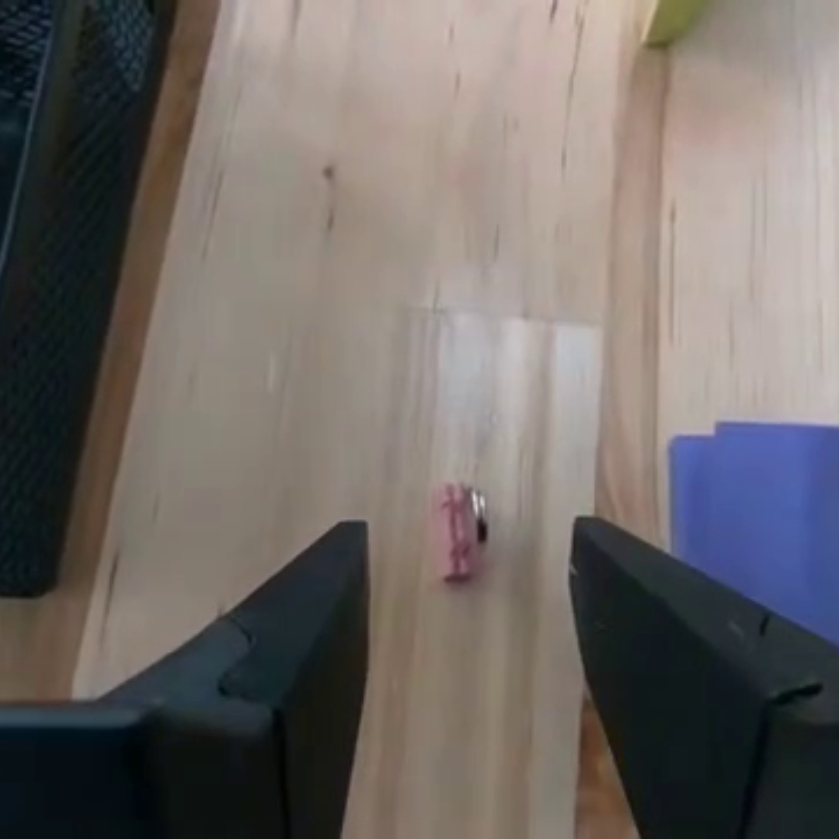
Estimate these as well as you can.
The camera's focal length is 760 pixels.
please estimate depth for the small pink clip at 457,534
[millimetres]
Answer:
about 134 millimetres
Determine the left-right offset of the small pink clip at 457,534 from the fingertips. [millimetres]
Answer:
left: 2 millimetres
